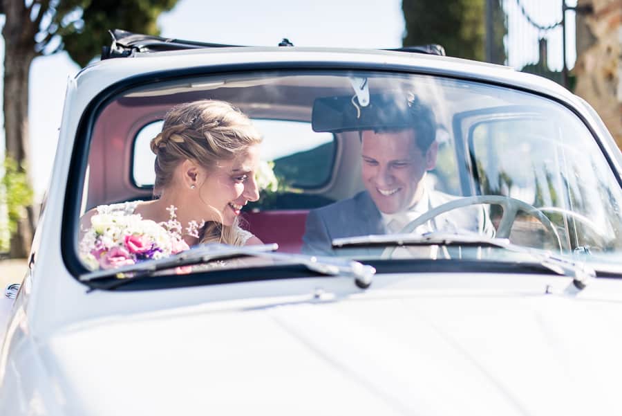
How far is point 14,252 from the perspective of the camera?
12.0 m

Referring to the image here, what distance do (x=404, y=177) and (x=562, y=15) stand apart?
16.3 feet

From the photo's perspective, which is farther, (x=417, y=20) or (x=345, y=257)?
(x=417, y=20)

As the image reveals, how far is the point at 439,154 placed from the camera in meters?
2.42

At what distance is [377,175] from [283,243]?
20.0 inches

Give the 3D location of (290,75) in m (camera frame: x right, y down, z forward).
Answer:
(-0.06, -0.38, 1.99)

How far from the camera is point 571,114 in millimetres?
2135

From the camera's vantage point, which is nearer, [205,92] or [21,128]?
[205,92]

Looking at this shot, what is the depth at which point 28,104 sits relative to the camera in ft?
41.4

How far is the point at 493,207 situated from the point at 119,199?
1.44 m

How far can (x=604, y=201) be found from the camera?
209 centimetres

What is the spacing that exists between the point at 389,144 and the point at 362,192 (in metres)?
0.19

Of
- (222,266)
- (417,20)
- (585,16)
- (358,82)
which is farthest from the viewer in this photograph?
(417,20)

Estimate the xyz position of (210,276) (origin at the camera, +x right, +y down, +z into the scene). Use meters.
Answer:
(-0.23, 0.15, 1.57)

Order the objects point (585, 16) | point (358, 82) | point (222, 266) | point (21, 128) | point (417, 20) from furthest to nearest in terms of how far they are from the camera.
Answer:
point (417, 20), point (21, 128), point (585, 16), point (358, 82), point (222, 266)

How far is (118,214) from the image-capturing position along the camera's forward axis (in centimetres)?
202

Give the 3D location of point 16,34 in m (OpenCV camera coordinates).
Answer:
(-5.28, -3.09, 12.41)

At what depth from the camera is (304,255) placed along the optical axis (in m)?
1.64

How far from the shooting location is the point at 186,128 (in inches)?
92.3

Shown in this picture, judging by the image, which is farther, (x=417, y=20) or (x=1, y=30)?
(x=417, y=20)

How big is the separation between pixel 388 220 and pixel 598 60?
6.95m

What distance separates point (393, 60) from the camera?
204 cm

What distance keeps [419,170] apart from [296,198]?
1978 mm
